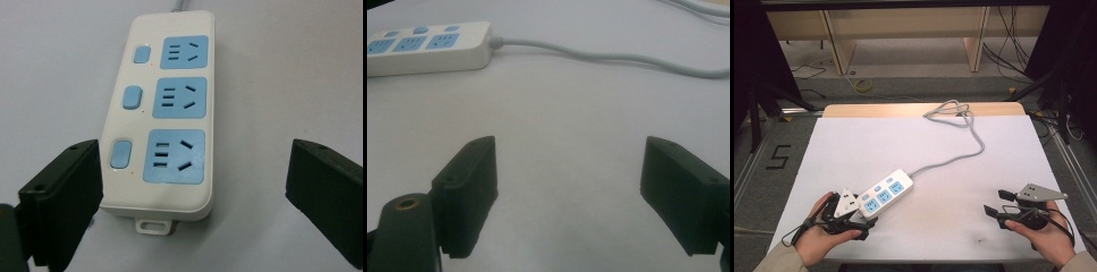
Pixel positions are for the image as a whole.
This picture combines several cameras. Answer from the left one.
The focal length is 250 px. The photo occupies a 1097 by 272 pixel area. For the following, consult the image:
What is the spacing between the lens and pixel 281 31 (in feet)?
0.740

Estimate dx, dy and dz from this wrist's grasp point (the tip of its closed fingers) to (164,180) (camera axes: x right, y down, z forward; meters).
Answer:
(-0.017, 0.019, 0.025)

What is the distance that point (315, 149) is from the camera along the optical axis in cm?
8.4

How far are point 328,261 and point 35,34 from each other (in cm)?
32.9

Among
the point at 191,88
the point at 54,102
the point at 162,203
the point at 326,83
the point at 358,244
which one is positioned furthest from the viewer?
the point at 54,102

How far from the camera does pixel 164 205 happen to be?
13.1 cm

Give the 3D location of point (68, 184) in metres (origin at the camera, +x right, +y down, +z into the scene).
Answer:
(-0.033, 0.014, 0.071)

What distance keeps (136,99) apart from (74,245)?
10.9cm

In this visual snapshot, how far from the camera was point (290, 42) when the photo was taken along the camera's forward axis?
21.7cm

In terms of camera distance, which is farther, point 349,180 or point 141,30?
point 141,30

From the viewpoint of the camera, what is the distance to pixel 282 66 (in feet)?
0.672

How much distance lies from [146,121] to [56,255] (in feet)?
0.332

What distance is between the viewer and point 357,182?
0.220 feet

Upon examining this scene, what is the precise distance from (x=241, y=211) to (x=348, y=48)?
0.167 meters

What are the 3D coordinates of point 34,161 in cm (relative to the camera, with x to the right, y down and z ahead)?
(-11.3, 2.0, 18.5)

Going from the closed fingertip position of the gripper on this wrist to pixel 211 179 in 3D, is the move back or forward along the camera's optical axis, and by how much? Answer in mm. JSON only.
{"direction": "forward", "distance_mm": 23}

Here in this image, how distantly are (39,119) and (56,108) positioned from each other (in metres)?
0.017

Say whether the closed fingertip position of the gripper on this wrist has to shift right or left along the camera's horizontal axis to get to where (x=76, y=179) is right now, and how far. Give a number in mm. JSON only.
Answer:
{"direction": "left", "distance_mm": 40}

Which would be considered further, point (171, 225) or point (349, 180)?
point (171, 225)

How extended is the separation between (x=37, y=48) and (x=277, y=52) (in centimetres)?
23.9

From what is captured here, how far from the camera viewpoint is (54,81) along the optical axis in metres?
0.226

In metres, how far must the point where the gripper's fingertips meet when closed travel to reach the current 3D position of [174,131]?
0.042

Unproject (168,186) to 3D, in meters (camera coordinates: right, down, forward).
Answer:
(-0.007, 0.028, 0.136)

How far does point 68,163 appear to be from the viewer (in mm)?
77

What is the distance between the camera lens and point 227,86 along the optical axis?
7.89 inches

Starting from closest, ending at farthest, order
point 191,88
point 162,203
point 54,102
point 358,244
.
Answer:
point 358,244, point 162,203, point 191,88, point 54,102

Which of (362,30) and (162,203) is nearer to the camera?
(162,203)
